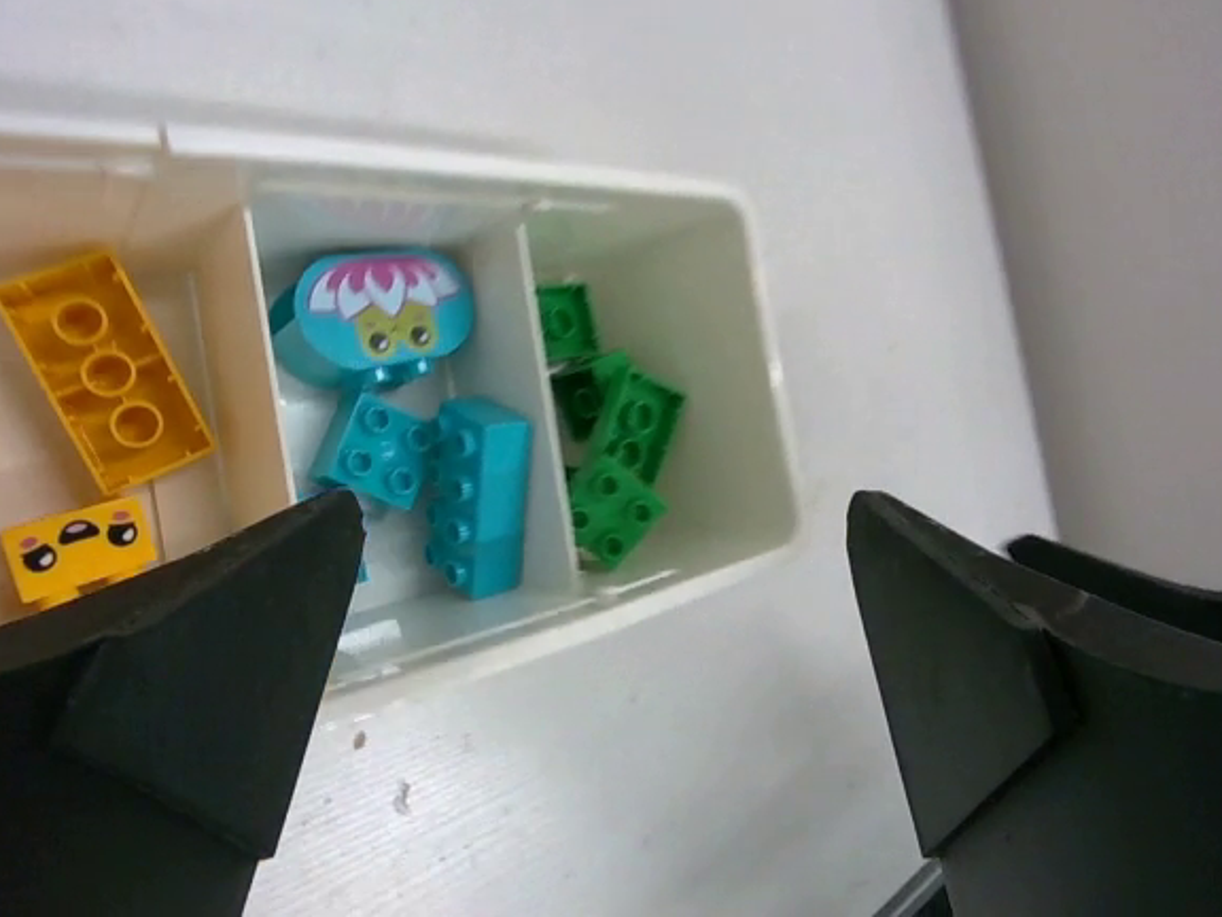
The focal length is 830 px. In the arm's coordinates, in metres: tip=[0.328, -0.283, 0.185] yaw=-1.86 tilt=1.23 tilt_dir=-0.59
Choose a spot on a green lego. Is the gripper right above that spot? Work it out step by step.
Green lego: pixel (565, 306)
Going straight down, the gripper lands at: (302, 561)
Error right in the image ≈ 0.091 m
Error up in the image ≈ 0.107 m
Image right, in the arm's axes = (cos(yaw), sin(yaw)) = (cos(-1.86), sin(-1.86)) = (-0.285, -0.958)
Image up, in the arm's axes = (-sin(yaw), cos(yaw)) = (0.958, -0.285)
Move = error right × image right + error up × image up = 0.091 × (-0.285, -0.958) + 0.107 × (0.958, -0.285) = (0.077, -0.118) m
New position = tip + move = (0.328, -0.283) + (0.077, -0.118) = (0.405, -0.401) m
Length of the move = √(0.077² + (-0.118)²) = 0.141 m
Lined up (within 0.02 m)? 0.141 ≥ 0.02, so no
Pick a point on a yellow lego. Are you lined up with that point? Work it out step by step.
Yellow lego: pixel (79, 321)
Going straight down, the gripper lands at: (302, 561)
Error right in the image ≈ -0.076 m
Error up in the image ≈ 0.062 m
Image right, in the arm's axes = (cos(yaw), sin(yaw)) = (cos(-1.86), sin(-1.86)) = (-0.285, -0.958)
Image up, in the arm's axes = (-sin(yaw), cos(yaw)) = (0.958, -0.285)
Move = error right × image right + error up × image up = -0.076 × (-0.285, -0.958) + 0.062 × (0.958, -0.285) = (0.081, 0.055) m
New position = tip + move = (0.328, -0.283) + (0.081, 0.055) = (0.409, -0.228) m
Length of the move = √(0.081² + 0.055²) = 0.098 m
Lined up (within 0.02 m)? 0.098 ≥ 0.02, so no
